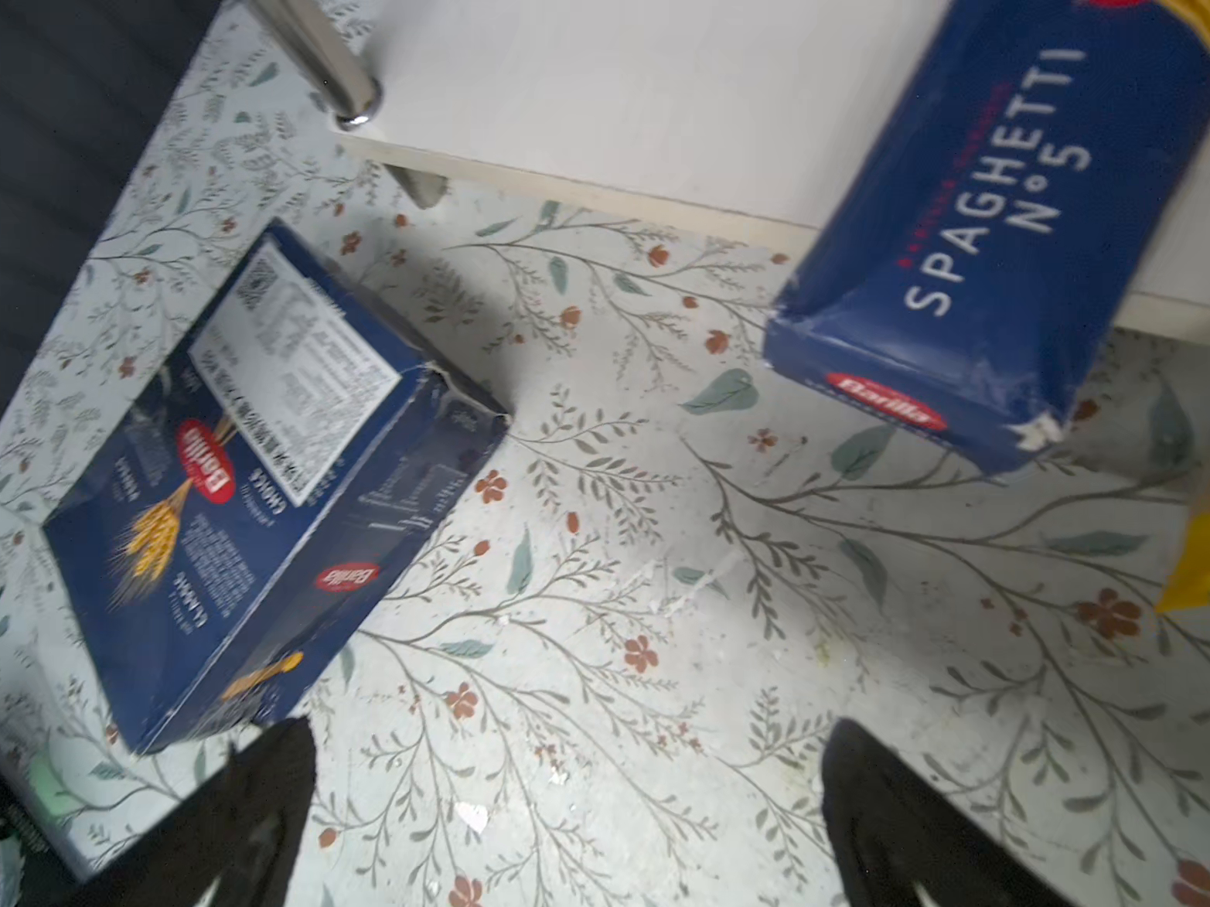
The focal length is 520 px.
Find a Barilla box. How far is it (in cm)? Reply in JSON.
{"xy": [277, 475], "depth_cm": 21.8}
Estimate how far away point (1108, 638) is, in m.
0.175
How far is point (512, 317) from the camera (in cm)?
28.9
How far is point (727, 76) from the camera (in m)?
0.203
